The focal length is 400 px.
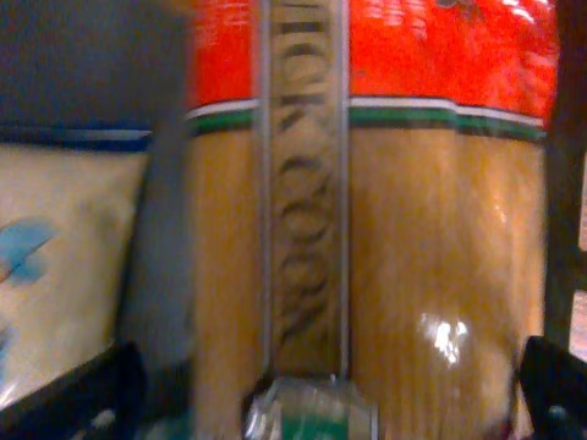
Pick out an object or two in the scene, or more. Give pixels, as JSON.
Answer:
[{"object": "packet", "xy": [432, 245]}]

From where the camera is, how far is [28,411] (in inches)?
2.74

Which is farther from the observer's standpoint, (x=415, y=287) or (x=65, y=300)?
(x=65, y=300)

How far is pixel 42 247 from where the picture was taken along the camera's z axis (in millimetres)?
96

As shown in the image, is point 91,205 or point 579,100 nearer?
point 91,205

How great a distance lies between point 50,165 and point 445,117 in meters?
0.089

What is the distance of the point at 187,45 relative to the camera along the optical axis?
0.104 metres

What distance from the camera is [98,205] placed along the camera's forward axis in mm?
101

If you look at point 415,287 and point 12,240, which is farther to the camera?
point 12,240

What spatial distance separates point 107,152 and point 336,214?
0.063m

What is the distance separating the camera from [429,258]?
7.2 cm

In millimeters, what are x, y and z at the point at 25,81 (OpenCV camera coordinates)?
(-64, -34, 102)

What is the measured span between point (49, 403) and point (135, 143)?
0.197 ft

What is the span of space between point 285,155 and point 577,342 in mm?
143

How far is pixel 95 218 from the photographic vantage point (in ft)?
0.330

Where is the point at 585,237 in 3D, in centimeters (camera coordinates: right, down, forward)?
(11.1, 0.7, 14.0)

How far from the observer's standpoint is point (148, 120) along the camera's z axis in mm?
105

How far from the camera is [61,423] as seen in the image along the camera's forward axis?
75 millimetres
